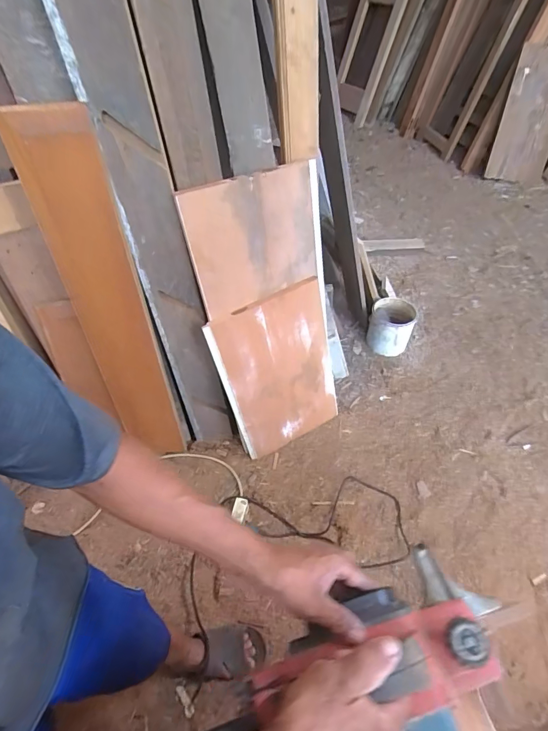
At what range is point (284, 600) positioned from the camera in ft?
1.310

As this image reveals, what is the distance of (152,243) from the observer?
922 millimetres

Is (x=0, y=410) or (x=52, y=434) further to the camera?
(x=52, y=434)

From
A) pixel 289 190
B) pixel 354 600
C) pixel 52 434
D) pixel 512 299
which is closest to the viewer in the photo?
pixel 52 434

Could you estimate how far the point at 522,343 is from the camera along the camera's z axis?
1.674m

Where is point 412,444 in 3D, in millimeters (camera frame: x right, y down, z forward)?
(491, 282, 1399)

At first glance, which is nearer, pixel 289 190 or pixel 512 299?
pixel 289 190

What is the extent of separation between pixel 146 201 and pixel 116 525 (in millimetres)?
959

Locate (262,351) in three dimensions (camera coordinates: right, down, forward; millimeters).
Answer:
(-32, -41, 1146)

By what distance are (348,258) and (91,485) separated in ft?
5.020

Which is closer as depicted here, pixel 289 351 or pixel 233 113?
pixel 233 113

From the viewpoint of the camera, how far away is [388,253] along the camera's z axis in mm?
1988

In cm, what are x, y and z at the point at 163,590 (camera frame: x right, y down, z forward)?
(-32.0, 65.2, 114.1)

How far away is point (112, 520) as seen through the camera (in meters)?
1.234

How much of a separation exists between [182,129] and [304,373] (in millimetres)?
742

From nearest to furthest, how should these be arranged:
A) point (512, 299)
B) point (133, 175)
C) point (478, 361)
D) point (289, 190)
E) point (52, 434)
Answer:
point (52, 434) < point (133, 175) < point (289, 190) < point (478, 361) < point (512, 299)

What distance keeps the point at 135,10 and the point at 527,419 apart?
1598 millimetres

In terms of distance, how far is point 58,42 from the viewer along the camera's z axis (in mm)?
659

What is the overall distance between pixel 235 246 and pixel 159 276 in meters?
0.201

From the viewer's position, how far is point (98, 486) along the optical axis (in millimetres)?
422

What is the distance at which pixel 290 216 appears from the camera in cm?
97.9

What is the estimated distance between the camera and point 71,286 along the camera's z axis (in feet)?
3.195

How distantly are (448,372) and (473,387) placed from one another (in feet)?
0.357
